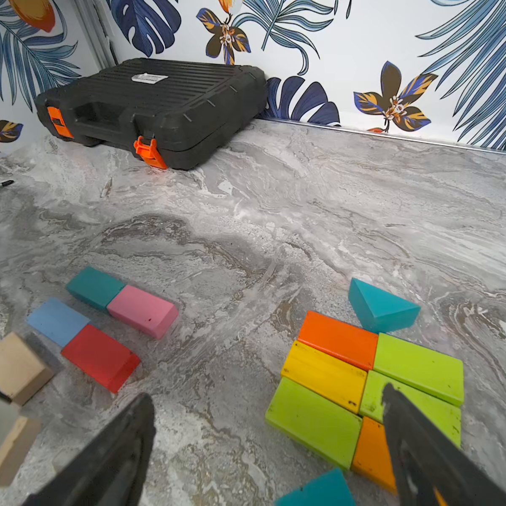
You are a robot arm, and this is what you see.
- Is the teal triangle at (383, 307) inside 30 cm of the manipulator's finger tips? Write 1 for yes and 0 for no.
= 1
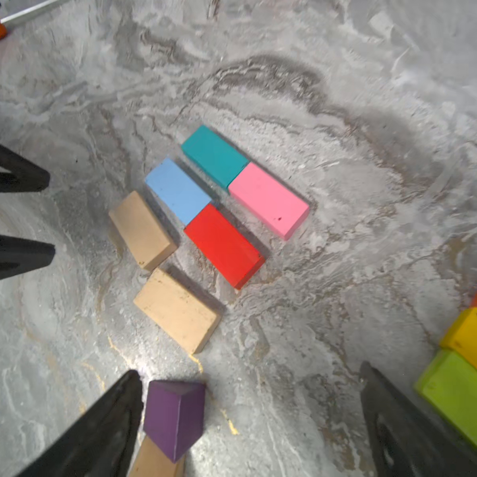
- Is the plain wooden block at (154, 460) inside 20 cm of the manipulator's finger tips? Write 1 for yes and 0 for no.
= 1
